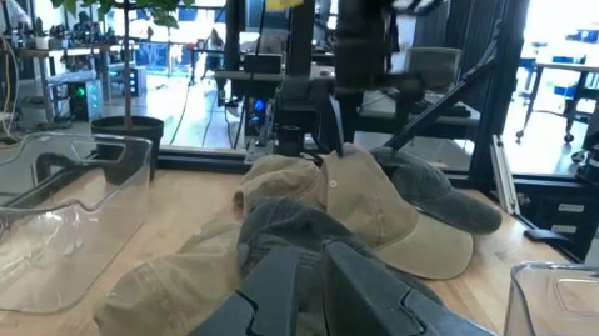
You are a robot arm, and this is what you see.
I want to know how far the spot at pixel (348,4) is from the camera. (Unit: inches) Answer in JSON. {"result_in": 16.8}
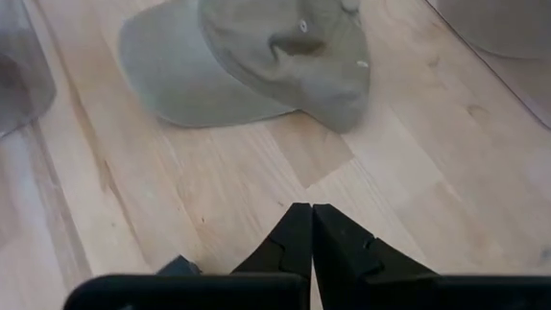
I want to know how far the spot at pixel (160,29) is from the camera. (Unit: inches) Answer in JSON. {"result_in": 10.2}
